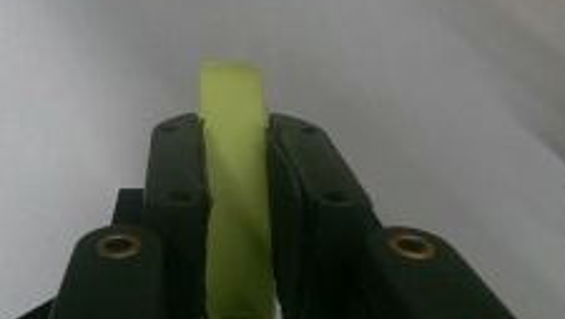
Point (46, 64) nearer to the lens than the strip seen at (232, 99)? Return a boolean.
False
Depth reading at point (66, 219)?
12.5 centimeters.
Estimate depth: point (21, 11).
15.1 centimeters from the camera.
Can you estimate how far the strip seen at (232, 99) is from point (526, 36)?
Looks like 11.2 centimeters.
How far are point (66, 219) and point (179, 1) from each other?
Close to 7.5 centimeters.
